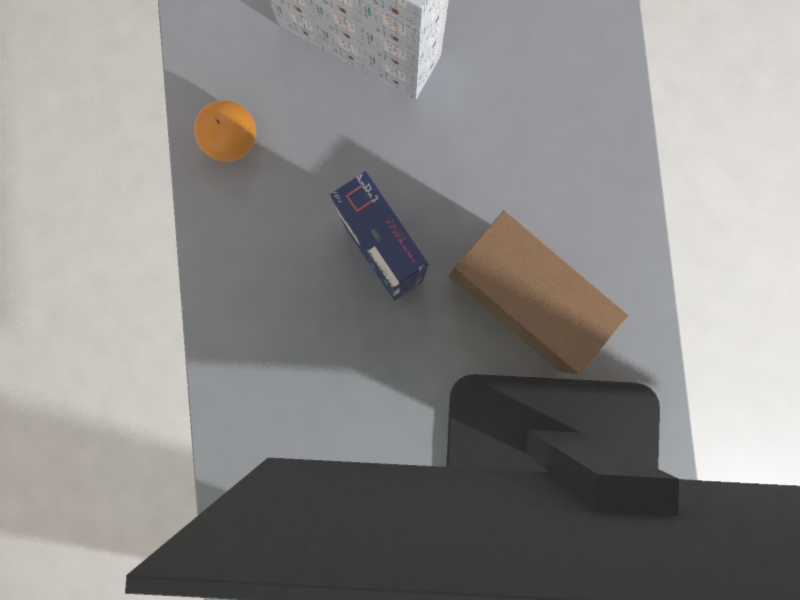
The Euclidean distance from the box near column 380, row 235 to the monitor near column 494, row 516 measures 10 in.
The monitor near column 494, row 516 lies at roughly 19 in from the camera.
Weighing the box near column 380, row 235 against the surface at column 227, row 144 for camera distance, the nearer is the box near column 380, row 235.
From the viewpoint of this photo, the surface at column 235, row 527 is 16 in away.
Of the surface at column 102, row 586 and the surface at column 577, row 544, the shallower in depth is the surface at column 577, row 544.
